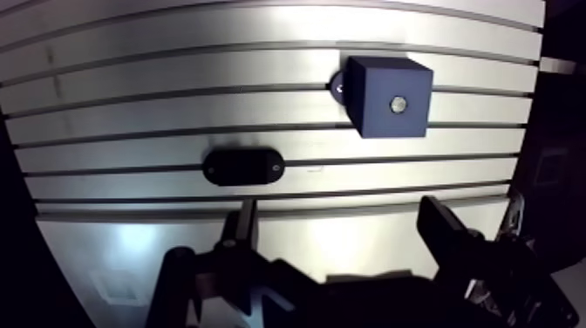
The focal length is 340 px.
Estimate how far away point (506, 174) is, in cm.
45.3
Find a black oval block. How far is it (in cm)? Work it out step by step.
Location: (236, 167)
Endpoints: (202, 167), (284, 165)
Apparent span = √((284 − 202)² + (167 − 165)²) = 82 px
Actual span ≈ 10.3 cm
Depth = focal length × actual span / apparent span = 340 × 10.3 / 82 = 42.7 cm
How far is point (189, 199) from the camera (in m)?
0.456
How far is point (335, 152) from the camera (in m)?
0.425
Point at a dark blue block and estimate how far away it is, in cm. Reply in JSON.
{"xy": [381, 78], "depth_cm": 31.0}
